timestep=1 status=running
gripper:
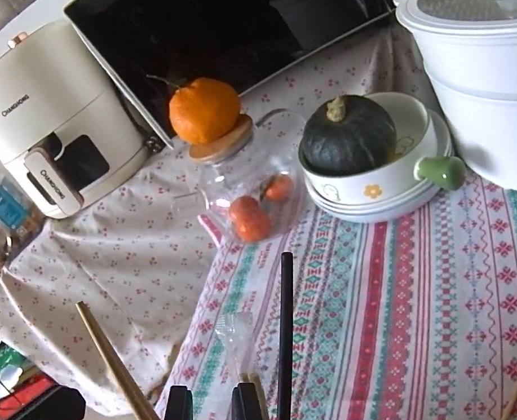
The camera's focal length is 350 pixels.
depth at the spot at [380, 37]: 60.5 centimeters
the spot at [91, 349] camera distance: 70.7 centimeters
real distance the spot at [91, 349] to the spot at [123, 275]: 16.2 centimeters
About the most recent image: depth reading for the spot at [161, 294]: 74.9 centimeters
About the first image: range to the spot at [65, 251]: 66.7 centimeters
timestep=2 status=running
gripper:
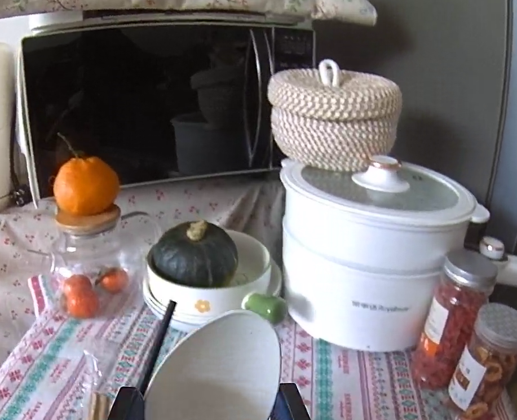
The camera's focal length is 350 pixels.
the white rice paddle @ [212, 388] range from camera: 11.3 centimeters
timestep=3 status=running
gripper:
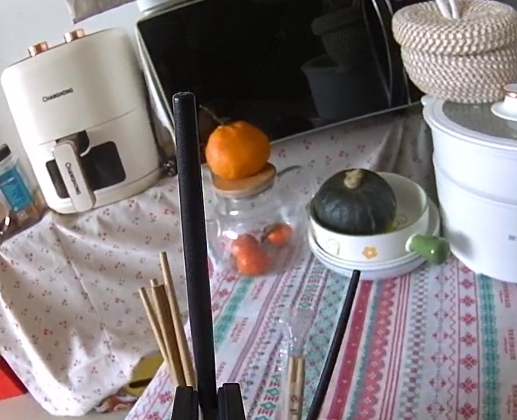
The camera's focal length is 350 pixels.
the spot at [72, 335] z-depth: 71.5 centimeters
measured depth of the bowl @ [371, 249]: 46.3 centimeters
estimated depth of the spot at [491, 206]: 39.5 centimeters
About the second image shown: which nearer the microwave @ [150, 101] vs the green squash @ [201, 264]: The green squash
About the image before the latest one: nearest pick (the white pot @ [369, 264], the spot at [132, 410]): The spot at [132, 410]
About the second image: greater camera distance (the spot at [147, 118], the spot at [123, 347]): The spot at [147, 118]
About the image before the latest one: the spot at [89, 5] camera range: 47.1 centimeters
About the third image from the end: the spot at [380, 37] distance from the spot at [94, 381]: 78.9 centimeters
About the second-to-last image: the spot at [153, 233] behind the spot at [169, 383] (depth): 46.8 centimeters
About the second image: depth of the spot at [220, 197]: 73.1 centimeters
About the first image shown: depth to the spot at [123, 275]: 71.3 centimeters
